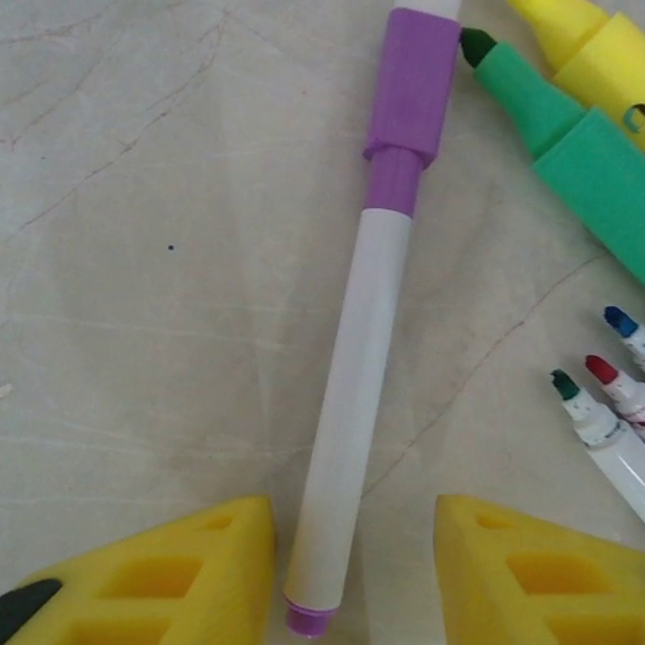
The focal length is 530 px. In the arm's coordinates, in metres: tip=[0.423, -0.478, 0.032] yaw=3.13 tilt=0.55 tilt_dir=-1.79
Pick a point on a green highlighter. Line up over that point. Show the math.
Green highlighter: at (618, 194)
Spot straight below the gripper: (354, 523)
Offset right in the picture ≈ 0.046 m
Offset up in the picture ≈ 0.058 m
Picture right, in the arm's axes = (cos(yaw), sin(yaw)) = (cos(3.13), sin(3.13)) = (-1.000, 0.012)
Picture up, in the arm's axes = (-sin(yaw), cos(yaw)) = (-0.012, -1.000)
Move = offset right × picture right + offset up × picture up = 0.046 × (-1.000, 0.012) + 0.058 × (-0.012, -1.000) = (-0.047, -0.057) m
Target = tip + move = (0.423, -0.478) + (-0.047, -0.057) = (0.376, -0.535) m
Length of the move = √((-0.047)² + (-0.057)²) = 0.074 m
Lined up before the move (within 0.02 m)? 0.074 ≥ 0.02, so no
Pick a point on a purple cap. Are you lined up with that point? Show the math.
Purple cap: at (308, 624)
Spot straight below the gripper: (354, 523)
Offset right in the picture ≈ -0.009 m
Offset up in the picture ≈ -0.015 m
Picture right, in the arm's axes = (cos(yaw), sin(yaw)) = (cos(3.13), sin(3.13)) = (-1.000, 0.012)
Picture up, in the arm's axes = (-sin(yaw), cos(yaw)) = (-0.012, -1.000)
Move = offset right × picture right + offset up × picture up = -0.009 × (-1.000, 0.012) + (-0.015) × (-0.012, -1.000) = (0.009, 0.015) m
Target = tip + move = (0.423, -0.478) + (0.009, 0.015) = (0.432, -0.463) m
Length of the move = √(0.009² + 0.015²) = 0.017 m
Lined up (within 0.02 m)? 0.017 < 0.02, so yes
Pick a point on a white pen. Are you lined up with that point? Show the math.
White pen: at (618, 450)
Spot straight below the gripper: (354, 523)
Offset right in the picture ≈ 0.049 m
Offset up in the picture ≈ 0.012 m
Picture right, in the arm's axes = (cos(yaw), sin(yaw)) = (cos(3.13), sin(3.13)) = (-1.000, 0.012)
Picture up, in the arm's axes = (-sin(yaw), cos(yaw)) = (-0.012, -1.000)
Move = offset right × picture right + offset up × picture up = 0.049 × (-1.000, 0.012) + 0.012 × (-0.012, -1.000) = (-0.049, -0.011) m
Target = tip + move = (0.423, -0.478) + (-0.049, -0.011) = (0.374, -0.489) m
Length of the move = √((-0.049)² + (-0.011)²) = 0.050 m
Lined up (within 0.02 m)? 0.050 ≥ 0.02, so no
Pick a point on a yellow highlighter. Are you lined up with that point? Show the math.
Yellow highlighter: at (604, 61)
Spot straight below the gripper: (354, 523)
Offset right in the picture ≈ 0.043 m
Offset up in the picture ≈ 0.082 m
Picture right, in the arm's axes = (cos(yaw), sin(yaw)) = (cos(3.13), sin(3.13)) = (-1.000, 0.012)
Picture up, in the arm's axes = (-sin(yaw), cos(yaw)) = (-0.012, -1.000)
Move = offset right × picture right + offset up × picture up = 0.043 × (-1.000, 0.012) + 0.082 × (-0.012, -1.000) = (-0.044, -0.081) m
Target = tip + move = (0.423, -0.478) + (-0.044, -0.081) = (0.379, -0.559) m
Length of the move = √((-0.044)² + (-0.081)²) = 0.092 m
Lined up (within 0.02 m)? 0.092 ≥ 0.02, so no
